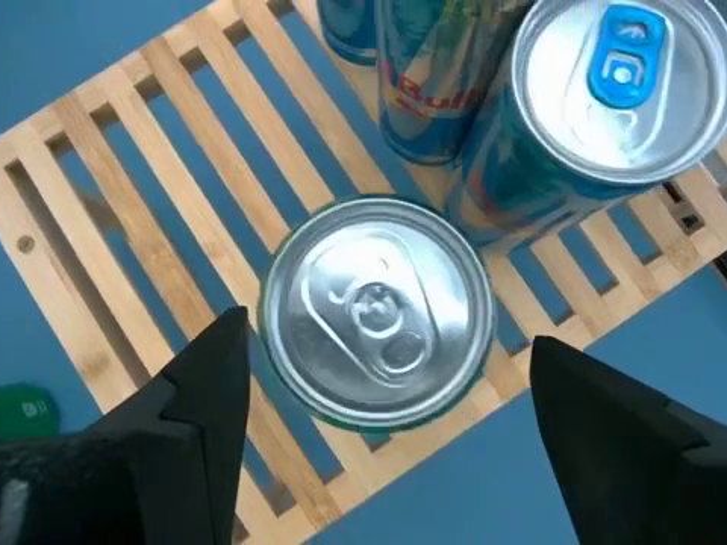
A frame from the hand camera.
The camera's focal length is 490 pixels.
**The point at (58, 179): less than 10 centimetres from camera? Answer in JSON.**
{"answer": false}

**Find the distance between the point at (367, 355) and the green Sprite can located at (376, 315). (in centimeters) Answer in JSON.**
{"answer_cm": 0.8}

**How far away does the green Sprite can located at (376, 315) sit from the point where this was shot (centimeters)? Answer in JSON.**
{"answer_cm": 9.8}

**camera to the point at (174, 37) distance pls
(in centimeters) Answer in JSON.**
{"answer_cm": 25.6}

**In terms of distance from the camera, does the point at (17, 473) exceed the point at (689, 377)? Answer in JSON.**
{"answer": false}

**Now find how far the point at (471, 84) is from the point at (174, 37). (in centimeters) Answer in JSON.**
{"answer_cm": 18.1}

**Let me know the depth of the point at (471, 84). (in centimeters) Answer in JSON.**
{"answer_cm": 15.1}

